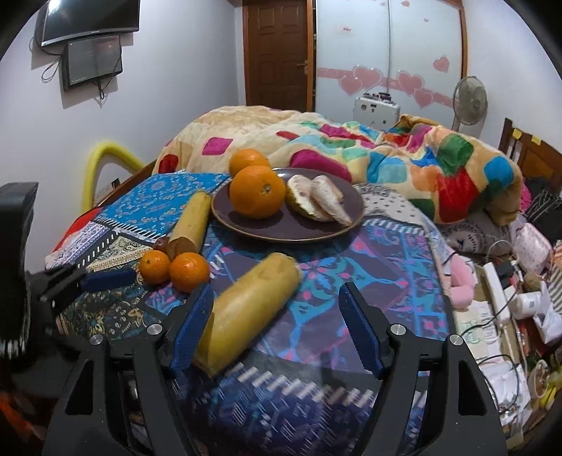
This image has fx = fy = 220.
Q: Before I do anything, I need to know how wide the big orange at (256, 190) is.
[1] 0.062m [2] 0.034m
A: 1
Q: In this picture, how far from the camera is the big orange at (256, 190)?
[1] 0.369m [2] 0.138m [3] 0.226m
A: 3
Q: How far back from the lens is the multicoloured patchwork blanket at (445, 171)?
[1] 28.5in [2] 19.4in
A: 2
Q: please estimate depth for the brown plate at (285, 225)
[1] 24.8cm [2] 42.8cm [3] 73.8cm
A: 1
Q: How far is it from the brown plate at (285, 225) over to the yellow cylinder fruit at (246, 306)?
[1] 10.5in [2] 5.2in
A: 2
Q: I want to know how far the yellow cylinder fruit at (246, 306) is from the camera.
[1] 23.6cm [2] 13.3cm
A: 2
